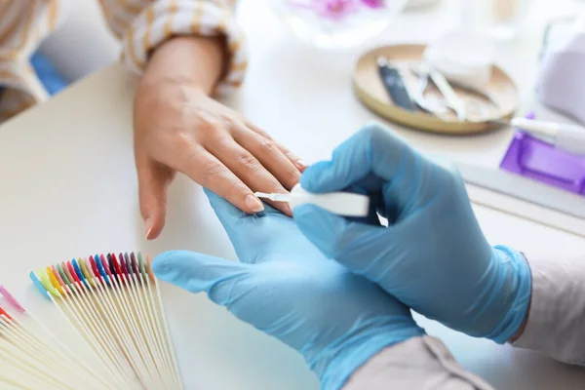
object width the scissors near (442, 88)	0.037 m.
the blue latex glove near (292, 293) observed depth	0.635 m.
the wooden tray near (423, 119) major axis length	0.162 m.
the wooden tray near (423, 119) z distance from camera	0.885 m.
